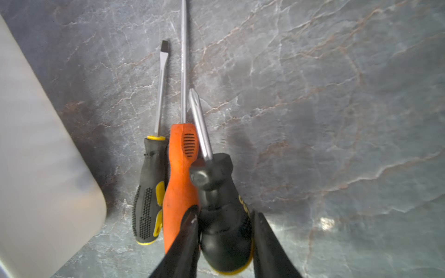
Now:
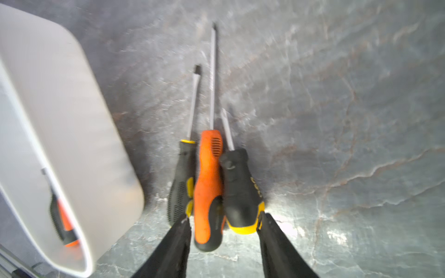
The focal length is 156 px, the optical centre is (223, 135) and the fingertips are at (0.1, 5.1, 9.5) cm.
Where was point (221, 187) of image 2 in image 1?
[196, 195]
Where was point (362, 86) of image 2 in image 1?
[371, 66]
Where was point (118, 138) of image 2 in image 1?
[67, 133]
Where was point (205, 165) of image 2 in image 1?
[175, 168]
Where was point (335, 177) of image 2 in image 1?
[334, 180]
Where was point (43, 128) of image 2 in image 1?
out of view
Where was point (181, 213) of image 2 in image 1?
[149, 226]
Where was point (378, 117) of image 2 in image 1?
[389, 106]
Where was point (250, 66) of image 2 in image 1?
[230, 41]
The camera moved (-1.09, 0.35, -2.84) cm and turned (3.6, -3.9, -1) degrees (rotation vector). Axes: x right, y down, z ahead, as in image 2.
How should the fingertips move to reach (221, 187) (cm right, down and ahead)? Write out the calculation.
Match in image 1: (196, 195)
Lens distortion: small
Without the rotation = (196, 195) rotated by (-3.6, 3.9, 1) degrees = (205, 205)
Shift in y = 205 - 187 = 18 px
Pixels from centre = 205 - 135 = 70 px
Depth = (focal length * move down - pixels from centre * move ahead) / shift = (156 * 0.35 - 70 * (-2.84)) / 18 = (54.6 - (-198.8)) / 18 = 253.4 / 18 = 14.1 cm
Right of the camera ≈ -0.1 cm
Down from the camera ≈ 4.4 cm
From the fingertips = (right, down, depth) - fingertips = (-0.1, 4.4, 14.1) - (0.1, 5.1, 9.5) = (-0.2, -0.7, 4.6) cm
Would closing now pinch that exact spot? no
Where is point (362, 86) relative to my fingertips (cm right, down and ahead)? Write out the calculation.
Match in image 1: (371, 66)
Lens distortion: small
Without the rotation = (371, 66) rotated by (-3.6, 3.9, 1) degrees = (389, 76)
Shift in x = 389 - 362 = 27 px
Pixels from centre = 389 - 223 = 166 px
Depth = (focal length * move right - pixels from centre * move ahead) / shift = (156 * (-1.09) - 166 * (-2.84)) / 27 = (-170.04 - (-471.44)) / 27 = 301.4 / 27 = 11.2 cm
Right of the camera ≈ 10.1 cm
Down from the camera ≈ -3.2 cm
From the fingertips = (right, down, depth) - fingertips = (10.1, -3.2, 11.2) - (0.1, 5.1, 9.5) = (10.0, -8.3, 1.7) cm
Would closing now pinch that exact spot? no
